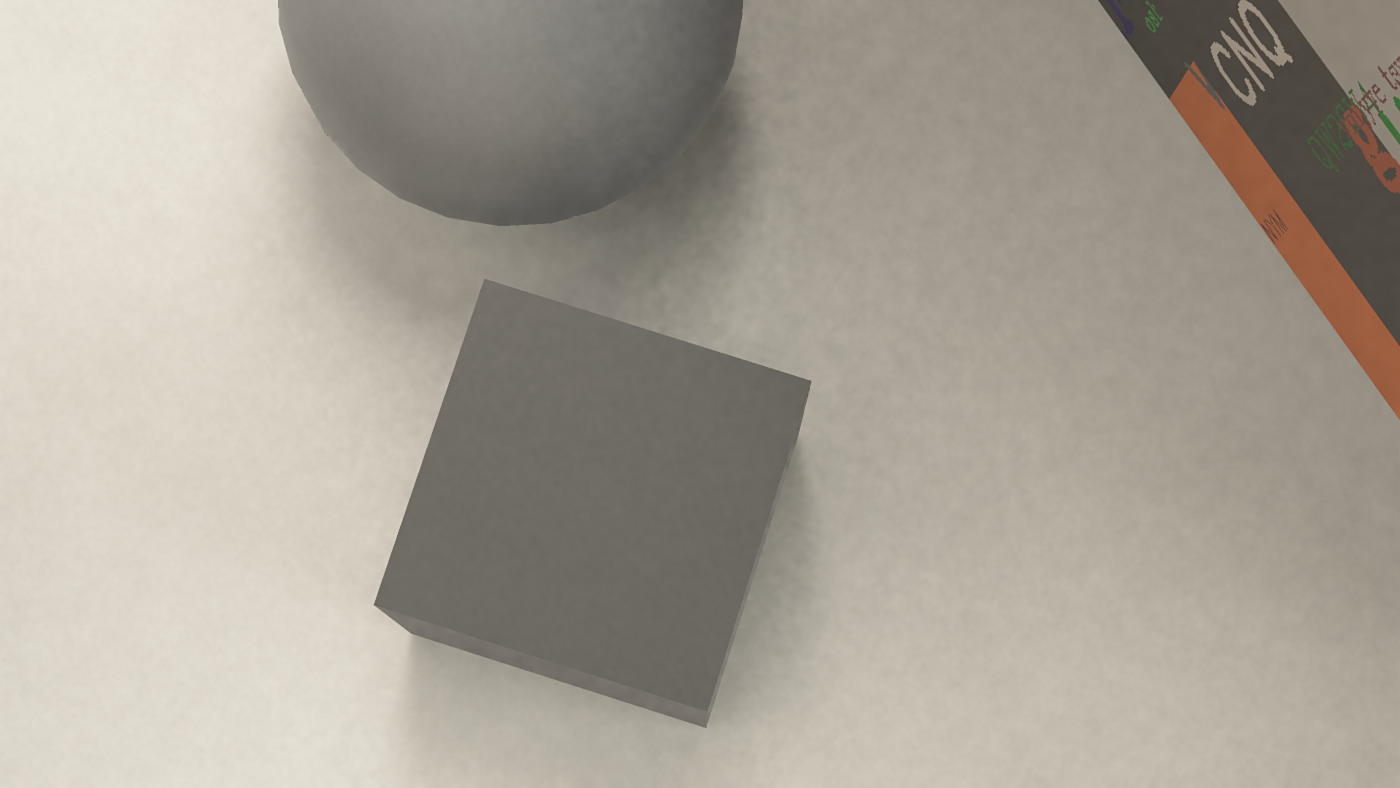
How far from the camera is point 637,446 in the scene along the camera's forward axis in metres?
0.299

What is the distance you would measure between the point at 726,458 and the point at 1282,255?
0.292ft

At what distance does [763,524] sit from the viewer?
29.8 centimetres

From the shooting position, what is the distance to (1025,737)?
13.12 inches

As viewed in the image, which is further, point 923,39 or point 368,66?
point 923,39

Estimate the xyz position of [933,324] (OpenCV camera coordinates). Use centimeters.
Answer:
(3.1, -0.9, 34.2)

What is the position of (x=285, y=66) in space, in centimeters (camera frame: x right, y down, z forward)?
(-5.5, -4.4, 34.8)

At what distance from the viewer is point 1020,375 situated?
34.1cm

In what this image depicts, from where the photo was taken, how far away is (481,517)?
298 mm

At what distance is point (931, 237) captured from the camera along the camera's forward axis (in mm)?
345

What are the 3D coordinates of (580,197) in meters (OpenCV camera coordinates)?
(-0.014, -0.023, 0.312)

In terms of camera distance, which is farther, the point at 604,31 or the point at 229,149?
the point at 229,149

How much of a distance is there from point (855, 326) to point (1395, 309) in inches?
2.71

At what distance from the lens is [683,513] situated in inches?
11.74

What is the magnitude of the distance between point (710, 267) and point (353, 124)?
5.8cm

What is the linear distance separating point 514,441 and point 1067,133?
0.307ft

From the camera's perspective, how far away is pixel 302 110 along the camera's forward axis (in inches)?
13.68

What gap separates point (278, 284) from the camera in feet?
1.126

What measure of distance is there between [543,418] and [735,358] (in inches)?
0.91

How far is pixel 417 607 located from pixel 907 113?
10.0 centimetres
